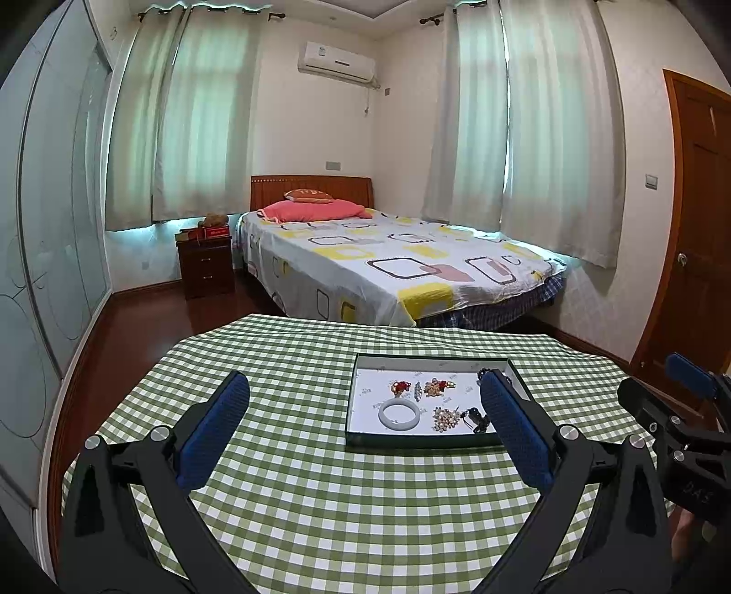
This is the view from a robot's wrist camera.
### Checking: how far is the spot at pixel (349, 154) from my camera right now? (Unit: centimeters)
278cm.

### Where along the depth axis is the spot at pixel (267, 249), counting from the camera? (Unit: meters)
1.59m.

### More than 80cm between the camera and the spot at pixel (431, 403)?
No.

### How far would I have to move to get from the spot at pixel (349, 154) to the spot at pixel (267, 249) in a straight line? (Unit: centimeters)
177cm.

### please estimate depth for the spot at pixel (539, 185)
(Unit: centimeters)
147cm.

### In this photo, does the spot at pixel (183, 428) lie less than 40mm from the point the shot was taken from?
No.

